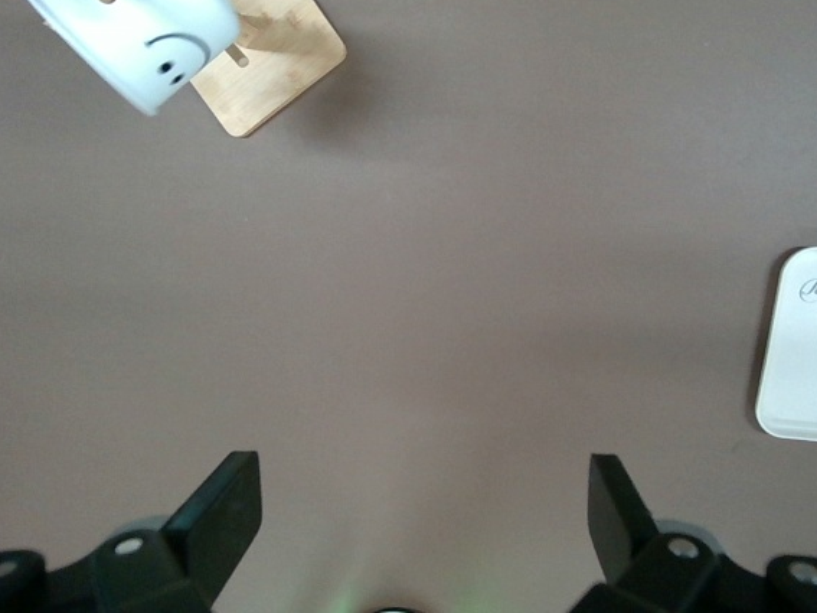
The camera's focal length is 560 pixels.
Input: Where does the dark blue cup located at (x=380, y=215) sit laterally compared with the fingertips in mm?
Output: No dark blue cup in view, so I can't say.
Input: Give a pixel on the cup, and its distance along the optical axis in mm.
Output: (x=136, y=10), 300 mm
